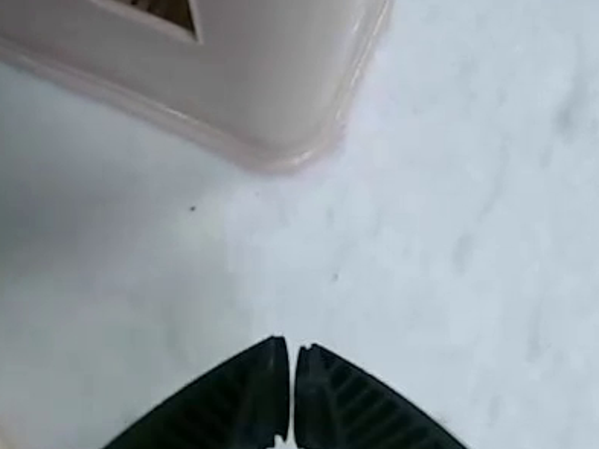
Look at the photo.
(1) camera to the basket near column 293, row 5 distance pls
Solution: Approx. 11.7 centimeters.
(2) Find the distance between the point at column 323, row 433 and the camera.
Solution: Approx. 11.3 centimeters.
(3) How far into the scene is the point at column 233, row 180, counting from the camera?
Solution: Approx. 19.0 centimeters.
(4) What's the z-distance of the point at column 189, row 347 from the camera?
Solution: Approx. 18.0 centimeters.
(5) Does the point at column 502, row 364 sit beyond the 9 centimeters mark from the camera? Write 1 for yes and 0 for no.
Solution: 1
(6) camera to the point at column 544, row 245 distance pls
Solution: Approx. 19.1 centimeters.
(7) is the point at column 60, row 143 further away than 9 centimeters from cam
Write 1 for yes and 0 for no.
Solution: 1
